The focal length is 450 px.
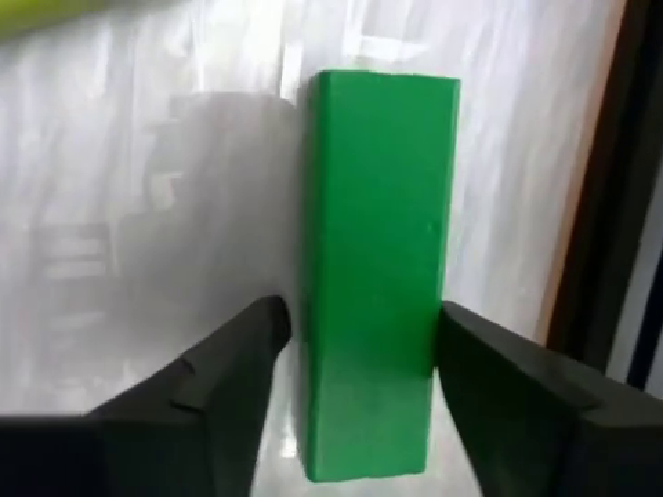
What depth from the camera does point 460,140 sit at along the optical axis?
98mm

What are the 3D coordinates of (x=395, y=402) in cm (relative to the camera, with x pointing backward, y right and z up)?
(-9.2, 1.3, -3.1)

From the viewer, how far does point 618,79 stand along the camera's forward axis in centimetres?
10.1

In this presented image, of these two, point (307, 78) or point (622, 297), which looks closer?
point (307, 78)

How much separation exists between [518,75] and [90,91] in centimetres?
8.7

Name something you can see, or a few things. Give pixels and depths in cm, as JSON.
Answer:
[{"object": "green block", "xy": [379, 262], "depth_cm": 8.6}]

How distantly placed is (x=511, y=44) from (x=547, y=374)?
6.6 cm

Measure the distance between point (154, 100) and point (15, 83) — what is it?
0.084 feet

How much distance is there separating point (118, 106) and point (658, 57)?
0.114 meters

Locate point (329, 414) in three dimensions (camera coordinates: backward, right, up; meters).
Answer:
(-0.089, -0.001, -0.033)

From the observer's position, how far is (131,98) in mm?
85

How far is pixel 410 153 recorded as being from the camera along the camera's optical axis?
8.3cm

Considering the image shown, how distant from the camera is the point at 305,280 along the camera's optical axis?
9.4 cm

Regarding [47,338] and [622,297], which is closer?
[47,338]

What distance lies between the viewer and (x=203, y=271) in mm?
94

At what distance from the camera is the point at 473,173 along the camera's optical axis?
0.100m

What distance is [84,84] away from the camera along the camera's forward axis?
0.083 metres
